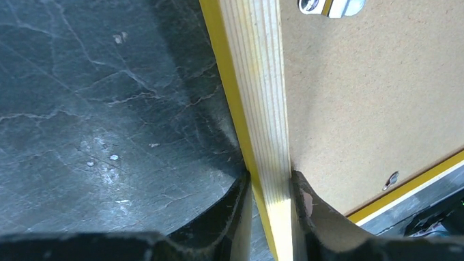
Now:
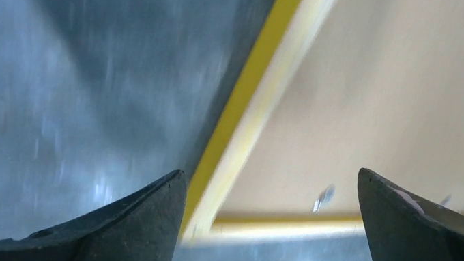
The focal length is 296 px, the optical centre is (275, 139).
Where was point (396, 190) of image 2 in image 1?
on the gripper
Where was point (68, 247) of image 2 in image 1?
on the gripper
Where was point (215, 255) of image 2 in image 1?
hidden
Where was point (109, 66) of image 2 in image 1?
out of view
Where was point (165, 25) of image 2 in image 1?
out of view
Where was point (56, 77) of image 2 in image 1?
out of view
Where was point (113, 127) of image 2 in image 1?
out of view
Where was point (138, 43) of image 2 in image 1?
out of view
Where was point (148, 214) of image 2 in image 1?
on the gripper
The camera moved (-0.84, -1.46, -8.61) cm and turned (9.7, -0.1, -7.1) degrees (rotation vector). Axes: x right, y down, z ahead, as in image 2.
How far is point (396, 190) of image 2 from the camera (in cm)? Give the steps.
In image 1: it moves with the camera, so can't triangulate
Depth ≈ 10.9 cm
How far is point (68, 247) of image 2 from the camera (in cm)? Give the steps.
In image 1: it moves with the camera, so can't triangulate
Depth ≈ 6.4 cm
